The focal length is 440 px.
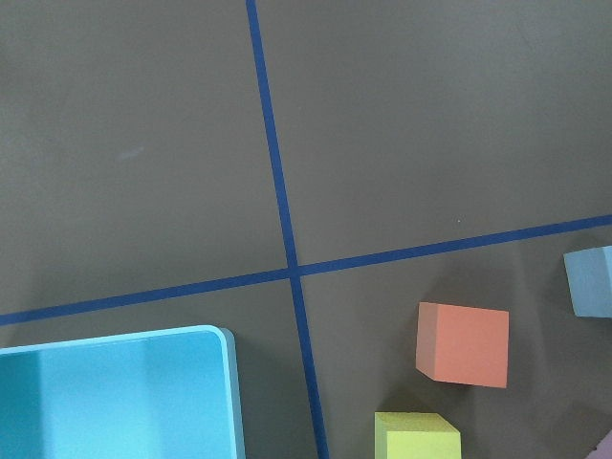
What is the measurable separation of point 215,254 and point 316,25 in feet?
0.848

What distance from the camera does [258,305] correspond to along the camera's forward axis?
42.5 cm

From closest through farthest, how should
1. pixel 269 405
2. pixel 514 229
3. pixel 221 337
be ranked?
1. pixel 221 337
2. pixel 269 405
3. pixel 514 229

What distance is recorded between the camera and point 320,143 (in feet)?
1.463

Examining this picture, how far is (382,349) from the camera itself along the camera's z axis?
1.383 feet

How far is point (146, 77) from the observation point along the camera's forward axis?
1.476 feet

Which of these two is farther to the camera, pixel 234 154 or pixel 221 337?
pixel 234 154

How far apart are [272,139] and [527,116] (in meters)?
0.263

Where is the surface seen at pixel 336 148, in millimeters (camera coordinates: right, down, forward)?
(30, -83, 446)

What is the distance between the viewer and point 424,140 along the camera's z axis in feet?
1.474

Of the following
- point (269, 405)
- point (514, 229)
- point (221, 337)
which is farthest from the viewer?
point (514, 229)

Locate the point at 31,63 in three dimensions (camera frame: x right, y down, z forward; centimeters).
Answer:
(-28.0, -17.1, 45.0)

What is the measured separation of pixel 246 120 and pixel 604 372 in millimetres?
427

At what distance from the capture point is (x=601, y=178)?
0.450 m

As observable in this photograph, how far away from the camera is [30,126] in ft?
1.450

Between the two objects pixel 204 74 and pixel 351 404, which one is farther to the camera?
pixel 204 74

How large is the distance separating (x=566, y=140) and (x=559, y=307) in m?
0.170

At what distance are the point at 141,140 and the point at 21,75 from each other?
5.58 inches

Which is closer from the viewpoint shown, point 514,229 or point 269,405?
point 269,405

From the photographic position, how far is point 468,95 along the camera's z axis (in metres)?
0.456

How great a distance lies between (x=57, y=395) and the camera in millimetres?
406

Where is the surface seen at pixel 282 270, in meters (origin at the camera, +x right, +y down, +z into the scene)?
(-0.023, 0.038, 0.430)

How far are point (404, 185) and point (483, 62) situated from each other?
157 mm
